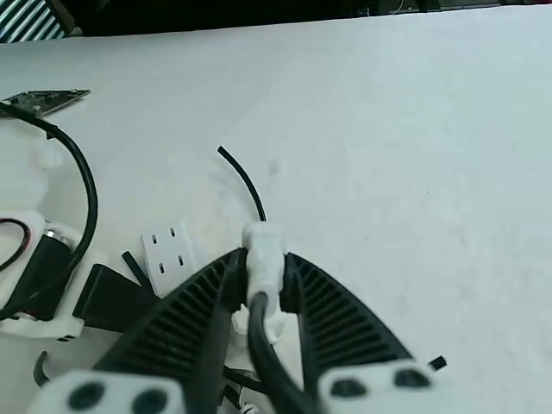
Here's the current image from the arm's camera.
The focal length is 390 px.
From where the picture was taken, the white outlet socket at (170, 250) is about ten inches away.
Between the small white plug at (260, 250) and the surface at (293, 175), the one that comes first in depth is the small white plug at (260, 250).
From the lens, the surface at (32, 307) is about six inches away.
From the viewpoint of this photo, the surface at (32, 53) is eighteen inches away.
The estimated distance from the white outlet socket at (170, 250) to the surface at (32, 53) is fourteen inches.
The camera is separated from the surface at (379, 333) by four inches.
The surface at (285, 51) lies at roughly fifteen inches from the camera.
